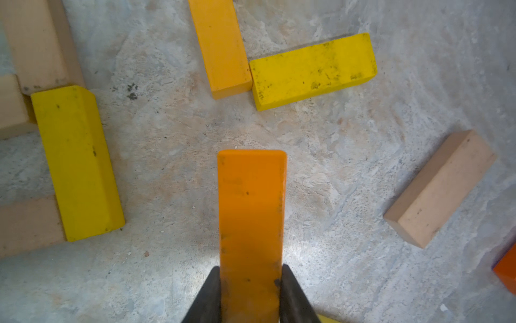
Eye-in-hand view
Prompt: The tan block located at (420, 212) from the yellow wooden bar located at (300, 74), distance? I need it in centimetres. Digits only.
Response: 12.7

Prompt: How long is the yellow wooden bar located at (300, 74)? I need it in centimetres. Digits only.
Response: 8.8

